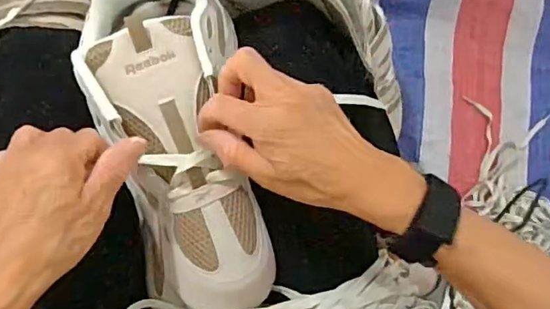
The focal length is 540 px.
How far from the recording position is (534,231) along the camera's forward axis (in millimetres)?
706

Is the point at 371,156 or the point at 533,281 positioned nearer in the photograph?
the point at 533,281

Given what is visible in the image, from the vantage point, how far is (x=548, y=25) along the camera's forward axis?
0.751m

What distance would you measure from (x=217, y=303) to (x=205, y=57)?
174 mm

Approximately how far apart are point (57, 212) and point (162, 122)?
0.322 feet

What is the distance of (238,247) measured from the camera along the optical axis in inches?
14.73

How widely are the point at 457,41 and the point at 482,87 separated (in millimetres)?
76

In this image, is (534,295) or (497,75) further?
(497,75)

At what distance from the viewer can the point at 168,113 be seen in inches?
14.55

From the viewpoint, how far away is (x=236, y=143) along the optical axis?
337 mm

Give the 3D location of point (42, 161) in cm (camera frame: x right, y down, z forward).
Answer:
(-13.5, 0.4, 31.8)

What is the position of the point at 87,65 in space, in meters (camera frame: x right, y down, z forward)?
(-0.125, -0.060, 0.365)

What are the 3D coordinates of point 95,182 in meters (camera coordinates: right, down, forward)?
(-0.108, 0.017, 0.326)

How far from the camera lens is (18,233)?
297 mm

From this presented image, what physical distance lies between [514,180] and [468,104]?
0.406ft

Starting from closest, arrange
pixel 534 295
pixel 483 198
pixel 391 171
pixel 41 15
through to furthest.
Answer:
pixel 534 295
pixel 391 171
pixel 41 15
pixel 483 198

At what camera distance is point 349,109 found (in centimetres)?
51.6

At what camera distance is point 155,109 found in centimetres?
37.1

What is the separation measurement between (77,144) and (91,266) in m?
0.413

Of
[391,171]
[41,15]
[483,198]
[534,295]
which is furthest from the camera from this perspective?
[483,198]

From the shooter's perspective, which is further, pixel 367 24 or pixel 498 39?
pixel 498 39

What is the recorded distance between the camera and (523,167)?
0.743 metres
